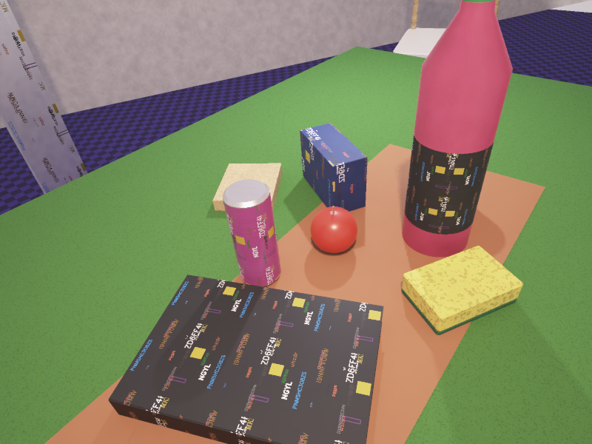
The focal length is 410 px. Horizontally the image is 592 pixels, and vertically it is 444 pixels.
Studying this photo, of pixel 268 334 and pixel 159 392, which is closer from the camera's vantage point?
pixel 159 392

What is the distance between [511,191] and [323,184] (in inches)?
11.59

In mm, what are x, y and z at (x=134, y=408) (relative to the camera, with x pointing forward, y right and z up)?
(378, -150, -173)

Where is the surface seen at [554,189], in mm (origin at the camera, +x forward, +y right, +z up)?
(628, 399, 50)

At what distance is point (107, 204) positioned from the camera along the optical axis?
27.08 inches

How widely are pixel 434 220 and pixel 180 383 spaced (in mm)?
339

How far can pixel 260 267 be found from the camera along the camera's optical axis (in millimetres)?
491

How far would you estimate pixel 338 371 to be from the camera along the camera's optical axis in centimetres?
38.8

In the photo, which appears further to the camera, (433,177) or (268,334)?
(433,177)

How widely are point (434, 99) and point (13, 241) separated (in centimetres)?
63.5

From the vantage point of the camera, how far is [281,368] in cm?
39.5

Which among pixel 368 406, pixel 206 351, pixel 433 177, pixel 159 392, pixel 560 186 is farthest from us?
pixel 560 186

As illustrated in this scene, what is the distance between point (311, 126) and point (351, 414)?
0.623 metres

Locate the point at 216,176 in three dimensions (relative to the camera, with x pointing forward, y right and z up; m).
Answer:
(0.731, -0.143, 0.082)

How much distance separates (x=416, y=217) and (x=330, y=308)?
0.550 feet

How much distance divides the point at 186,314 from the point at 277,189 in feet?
0.944

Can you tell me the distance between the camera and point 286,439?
0.344 m

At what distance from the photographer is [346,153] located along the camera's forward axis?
58.5cm

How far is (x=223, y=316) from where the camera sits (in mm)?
449

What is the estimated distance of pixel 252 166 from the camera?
70.6cm

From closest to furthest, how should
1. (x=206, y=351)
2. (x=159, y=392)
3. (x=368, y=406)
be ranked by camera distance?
(x=368, y=406)
(x=159, y=392)
(x=206, y=351)

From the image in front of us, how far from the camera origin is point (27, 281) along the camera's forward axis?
558 millimetres
